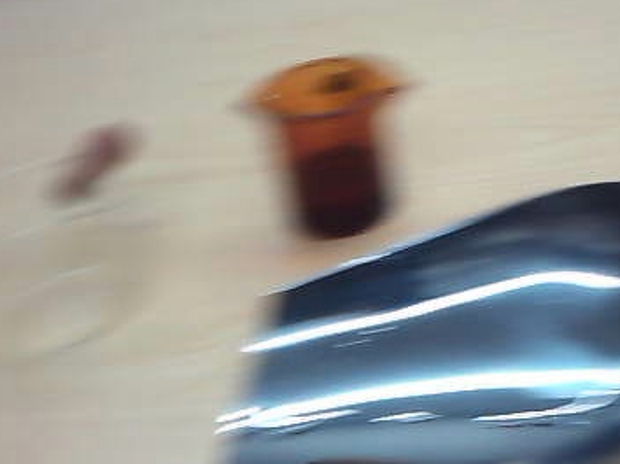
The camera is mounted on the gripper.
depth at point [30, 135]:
19 inches.
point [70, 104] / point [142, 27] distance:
5 inches.
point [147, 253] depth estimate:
14 inches.
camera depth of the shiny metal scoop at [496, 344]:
10 inches.
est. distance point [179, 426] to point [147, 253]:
4 inches.
